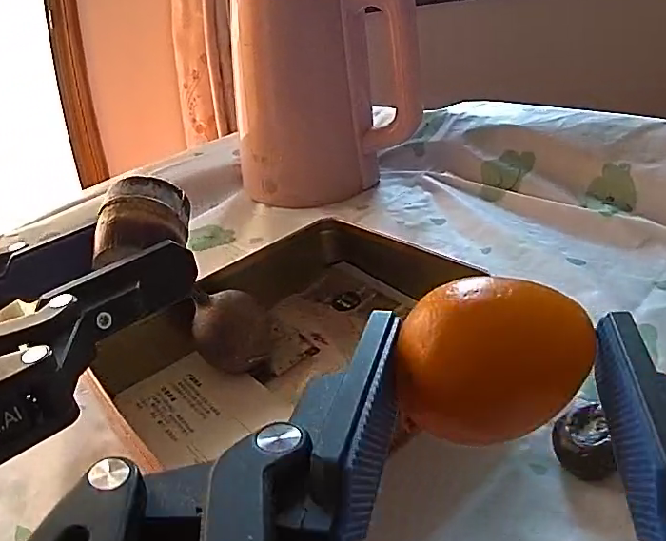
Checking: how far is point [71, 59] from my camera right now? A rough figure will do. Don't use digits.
one hundred five centimetres
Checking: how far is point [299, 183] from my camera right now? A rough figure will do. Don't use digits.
fifty-three centimetres
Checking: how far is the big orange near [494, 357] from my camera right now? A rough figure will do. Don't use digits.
ten centimetres
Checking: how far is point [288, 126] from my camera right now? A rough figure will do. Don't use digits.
fifty-one centimetres
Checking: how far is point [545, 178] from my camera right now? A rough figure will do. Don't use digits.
forty-six centimetres
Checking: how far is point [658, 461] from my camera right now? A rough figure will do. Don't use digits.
seven centimetres
